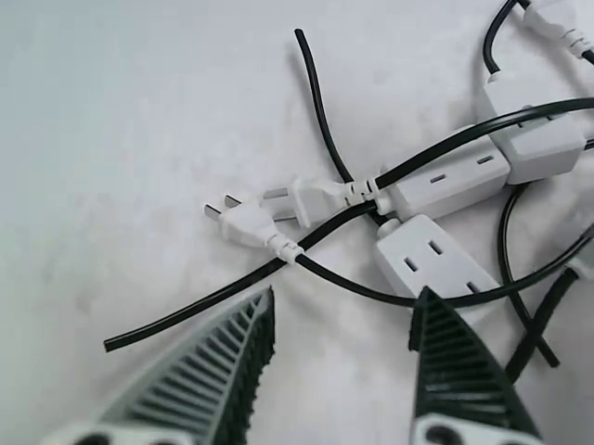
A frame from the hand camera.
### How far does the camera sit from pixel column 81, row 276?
roughly 19.0 cm

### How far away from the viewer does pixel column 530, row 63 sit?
roughly 18.6 cm

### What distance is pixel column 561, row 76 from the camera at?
roughly 18.2 cm

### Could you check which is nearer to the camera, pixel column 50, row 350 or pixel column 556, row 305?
pixel column 556, row 305

